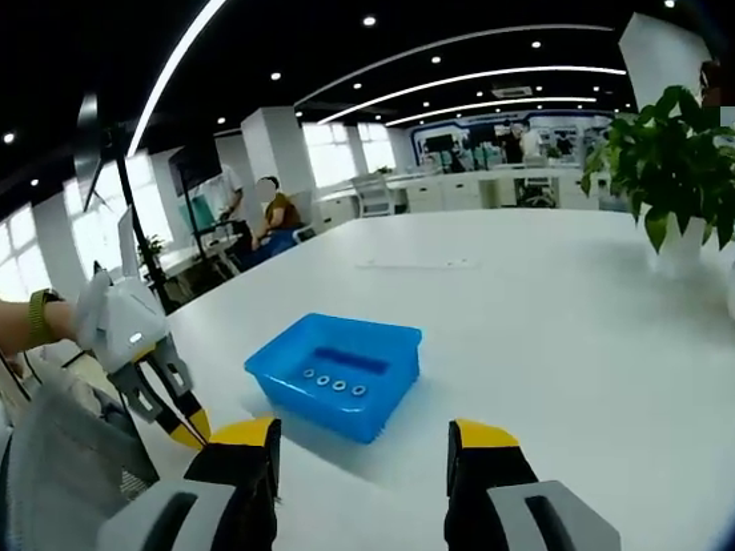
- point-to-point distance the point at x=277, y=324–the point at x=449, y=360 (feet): 1.0
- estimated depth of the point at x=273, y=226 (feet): 7.5
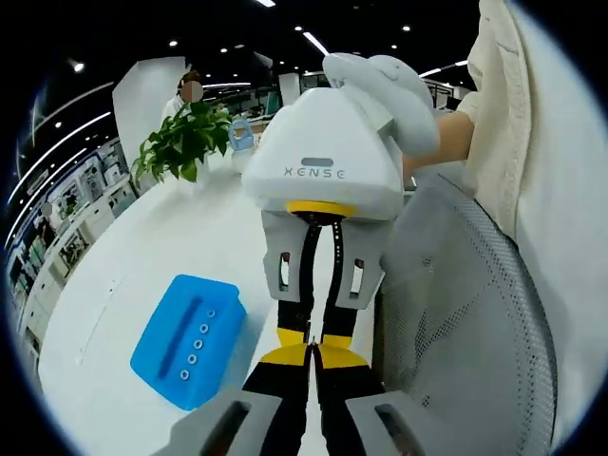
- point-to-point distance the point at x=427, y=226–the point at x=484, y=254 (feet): 0.3
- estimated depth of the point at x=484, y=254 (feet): 0.5
